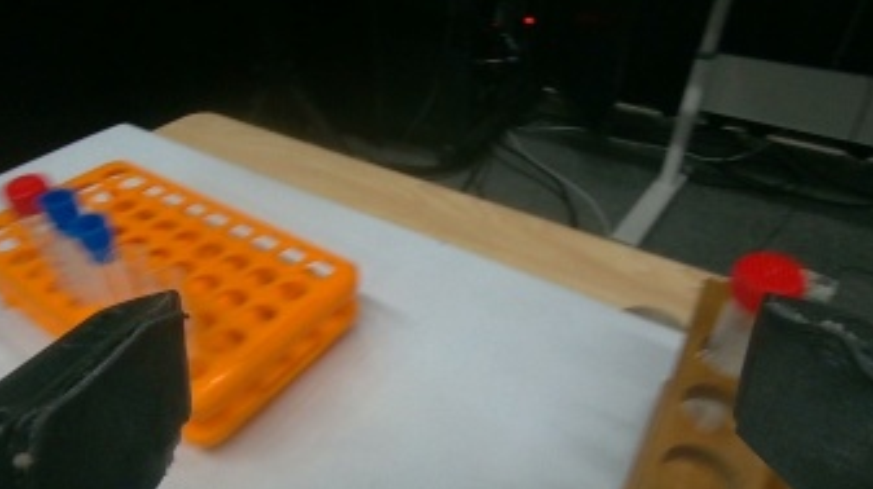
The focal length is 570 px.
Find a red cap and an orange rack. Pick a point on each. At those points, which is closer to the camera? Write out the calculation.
Red cap: pixel (768, 272), depth ≈ 17.8 cm
Orange rack: pixel (268, 288), depth ≈ 30.7 cm
Compare the depths: 17.8 < 30.7
Answer: red cap
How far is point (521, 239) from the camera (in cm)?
45.2
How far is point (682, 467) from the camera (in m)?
0.18
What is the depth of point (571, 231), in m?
0.46
